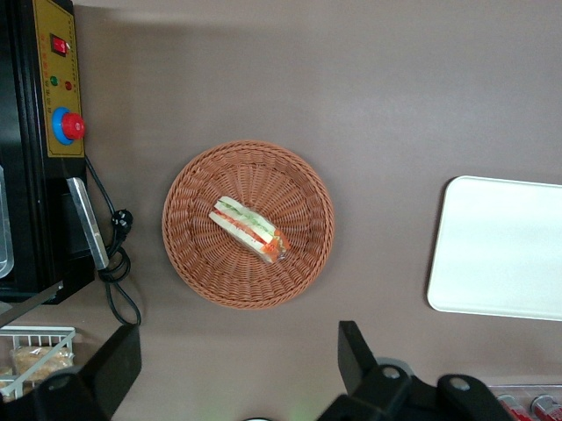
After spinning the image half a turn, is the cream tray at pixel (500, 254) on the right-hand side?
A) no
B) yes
A)
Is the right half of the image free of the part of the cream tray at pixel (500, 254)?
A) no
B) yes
A)
